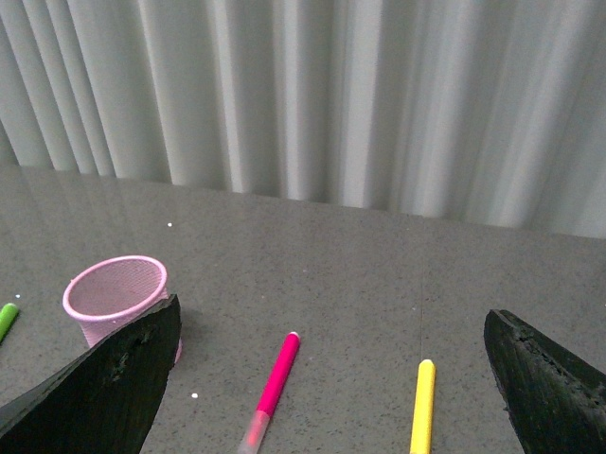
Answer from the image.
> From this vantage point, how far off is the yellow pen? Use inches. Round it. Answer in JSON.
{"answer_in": 13}
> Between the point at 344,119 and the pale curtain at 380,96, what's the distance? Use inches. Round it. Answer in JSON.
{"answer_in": 3}
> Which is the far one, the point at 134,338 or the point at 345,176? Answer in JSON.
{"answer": "point at 345,176"}
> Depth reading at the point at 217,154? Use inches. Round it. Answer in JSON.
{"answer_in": 29}
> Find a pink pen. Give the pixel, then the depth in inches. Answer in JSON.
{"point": [274, 383], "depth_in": 14}
